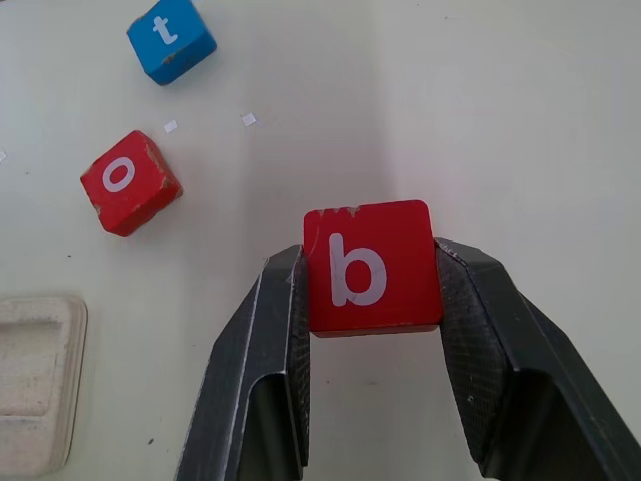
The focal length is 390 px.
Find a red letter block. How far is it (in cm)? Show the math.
Position in the image: (130, 184)
Edge pixels: (96, 211), (162, 158)
Span in the image = √((162 − 96)² + (211 − 158)²) = 85 px
Actual span ≈ 3.0 cm
Distance from the camera = focal length × actual span / span in the image = 390 × 3.0 / 85 = 13.8 cm
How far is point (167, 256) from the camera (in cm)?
13.5
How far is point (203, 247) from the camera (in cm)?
13.3
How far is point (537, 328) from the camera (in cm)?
6.4
